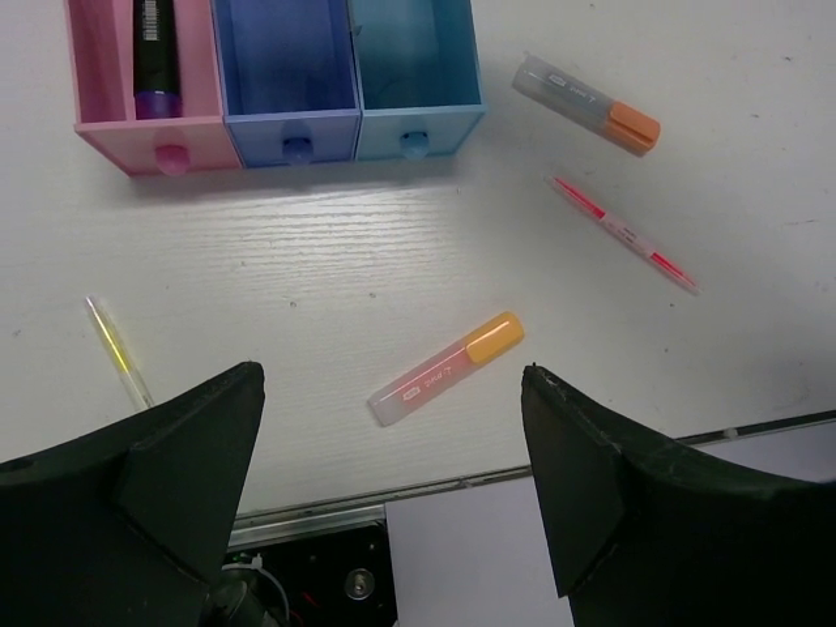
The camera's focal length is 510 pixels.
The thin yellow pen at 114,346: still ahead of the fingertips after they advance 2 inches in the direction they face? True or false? true
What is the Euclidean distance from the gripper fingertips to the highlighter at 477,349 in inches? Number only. 8.1
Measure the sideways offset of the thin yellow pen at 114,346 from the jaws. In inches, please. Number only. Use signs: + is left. 7.1
